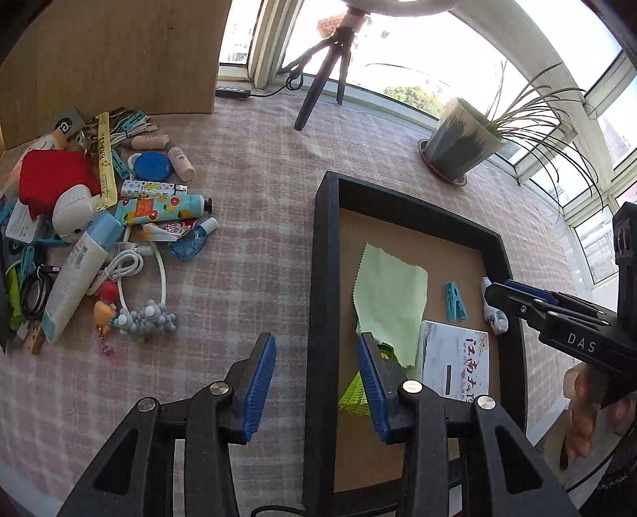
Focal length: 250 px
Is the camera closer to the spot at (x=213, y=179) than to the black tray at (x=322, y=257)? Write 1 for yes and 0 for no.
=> 0
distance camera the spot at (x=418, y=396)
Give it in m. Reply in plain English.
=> Relative to the camera, the spot at (x=418, y=396) sits at a depth of 0.069 metres.
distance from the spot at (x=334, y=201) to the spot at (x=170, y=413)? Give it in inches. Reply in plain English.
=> Between the spot at (x=334, y=201) and the spot at (x=170, y=413), the distance is 9.1 inches.
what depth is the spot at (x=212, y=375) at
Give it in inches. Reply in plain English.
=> From the viewpoint of this photo, the spot at (x=212, y=375) is 7.5 inches away.
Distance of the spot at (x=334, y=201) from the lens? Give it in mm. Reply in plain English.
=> Seen from the camera, the spot at (x=334, y=201) lies at a depth of 256 millimetres.
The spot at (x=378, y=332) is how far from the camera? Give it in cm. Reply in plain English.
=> The camera sees the spot at (x=378, y=332) at a depth of 24.3 centimetres.
